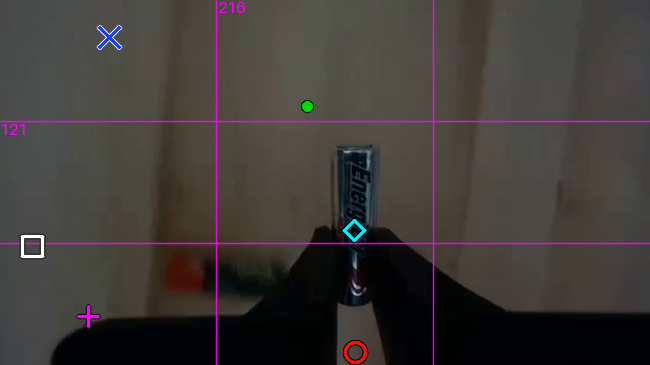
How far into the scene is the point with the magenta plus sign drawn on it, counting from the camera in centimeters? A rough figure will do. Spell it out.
thirteen centimetres
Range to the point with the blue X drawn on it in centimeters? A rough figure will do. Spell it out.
thirteen centimetres
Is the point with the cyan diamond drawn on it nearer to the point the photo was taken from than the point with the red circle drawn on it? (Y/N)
Y
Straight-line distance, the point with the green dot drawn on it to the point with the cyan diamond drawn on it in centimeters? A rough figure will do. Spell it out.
seven centimetres
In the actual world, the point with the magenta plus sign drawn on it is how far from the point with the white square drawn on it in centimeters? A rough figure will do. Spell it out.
four centimetres
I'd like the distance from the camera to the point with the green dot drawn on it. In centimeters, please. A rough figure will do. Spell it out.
fourteen centimetres
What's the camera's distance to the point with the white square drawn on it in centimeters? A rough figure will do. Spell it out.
thirteen centimetres
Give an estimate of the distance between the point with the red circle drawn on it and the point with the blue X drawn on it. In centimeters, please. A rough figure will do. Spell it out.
seventeen centimetres
